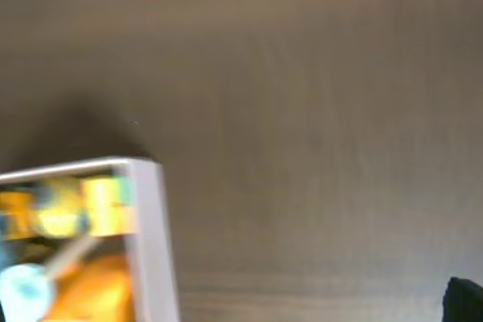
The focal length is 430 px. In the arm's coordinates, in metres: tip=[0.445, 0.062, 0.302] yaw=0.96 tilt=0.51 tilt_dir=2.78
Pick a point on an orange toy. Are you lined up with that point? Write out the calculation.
Orange toy: at (91, 313)
Spot straight below the gripper: (257, 206)
Error right in the image ~ -0.135 m
Error up in the image ~ -0.087 m
Image right, in the arm's axes = (cos(yaw), sin(yaw)) = (cos(0.96), sin(0.96)) = (0.574, 0.819)
Image up, in the arm's axes = (-sin(yaw), cos(yaw)) = (-0.819, 0.574)
Move = error right * image right + error up * image up = -0.135 * (0.574, 0.819) + (-0.087) * (-0.819, 0.574) = (-0.006, -0.161) m
New position = tip + move = (0.445, 0.062) + (-0.006, -0.161) = (0.439, -0.099) m
Length of the move = sqrt((-0.006)**2 + (-0.161)**2) = 0.161 m
Lined up (within 0.02 m)? 0.161 >= 0.02, so no
